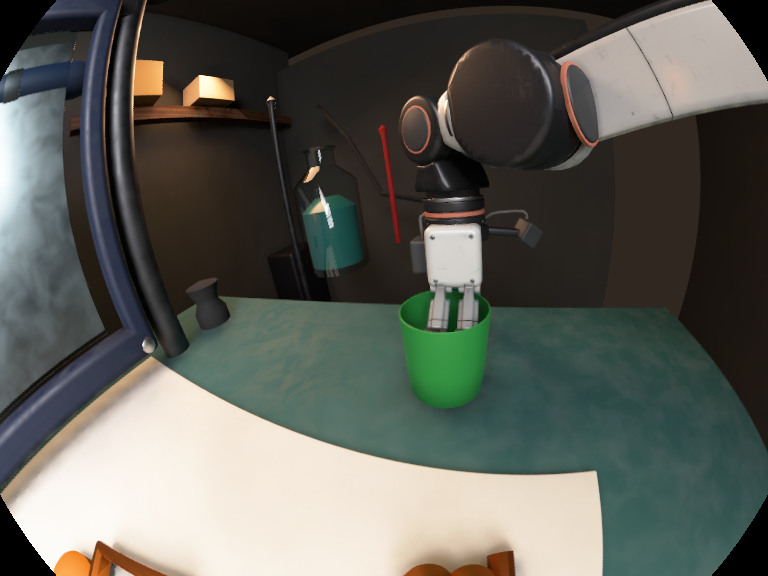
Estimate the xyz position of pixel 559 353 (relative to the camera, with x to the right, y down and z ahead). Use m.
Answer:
(0.222, 0.083, 0.274)

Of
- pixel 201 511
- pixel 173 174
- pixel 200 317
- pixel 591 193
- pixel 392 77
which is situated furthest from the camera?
pixel 392 77

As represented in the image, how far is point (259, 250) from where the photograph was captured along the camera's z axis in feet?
4.708

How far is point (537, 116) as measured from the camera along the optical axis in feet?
0.331

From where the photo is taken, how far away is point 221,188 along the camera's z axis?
3.716ft

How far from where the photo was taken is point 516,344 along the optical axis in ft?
1.019

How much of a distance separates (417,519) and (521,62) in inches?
11.61

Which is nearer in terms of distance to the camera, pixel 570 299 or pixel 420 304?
pixel 420 304

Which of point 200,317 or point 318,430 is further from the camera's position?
point 200,317

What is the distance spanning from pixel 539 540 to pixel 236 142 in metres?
1.743

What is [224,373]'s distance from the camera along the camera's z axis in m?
0.331

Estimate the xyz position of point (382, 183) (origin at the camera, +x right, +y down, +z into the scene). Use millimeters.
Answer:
(-9, -616, 1468)

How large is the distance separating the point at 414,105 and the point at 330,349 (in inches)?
12.74

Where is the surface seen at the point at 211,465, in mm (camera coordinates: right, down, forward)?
(-171, 176, 179)

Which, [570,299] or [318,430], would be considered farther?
[570,299]

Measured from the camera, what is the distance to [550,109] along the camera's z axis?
93mm

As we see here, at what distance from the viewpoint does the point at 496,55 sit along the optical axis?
101 mm

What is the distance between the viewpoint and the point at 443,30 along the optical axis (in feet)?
3.080

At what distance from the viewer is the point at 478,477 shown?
15.9cm

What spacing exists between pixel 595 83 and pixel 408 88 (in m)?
1.461

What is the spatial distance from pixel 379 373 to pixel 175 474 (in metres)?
0.270

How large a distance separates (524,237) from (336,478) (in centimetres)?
28.7

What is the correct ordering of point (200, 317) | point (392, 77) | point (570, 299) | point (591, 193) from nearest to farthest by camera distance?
1. point (200, 317)
2. point (591, 193)
3. point (392, 77)
4. point (570, 299)
